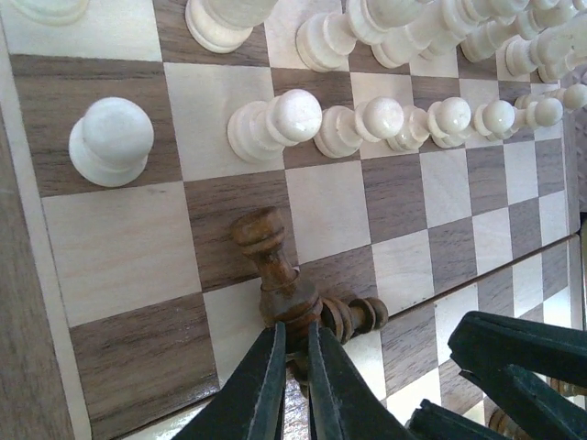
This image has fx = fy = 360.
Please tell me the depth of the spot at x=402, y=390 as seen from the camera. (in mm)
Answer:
Around 138 mm.
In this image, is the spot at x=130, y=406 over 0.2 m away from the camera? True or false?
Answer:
false
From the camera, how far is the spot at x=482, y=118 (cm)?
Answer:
12.6 cm, roughly.
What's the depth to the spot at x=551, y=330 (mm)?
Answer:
That's 83 mm.
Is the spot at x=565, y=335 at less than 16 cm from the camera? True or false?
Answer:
true
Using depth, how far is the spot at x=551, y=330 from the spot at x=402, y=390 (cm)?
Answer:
Approximately 7.0 cm.
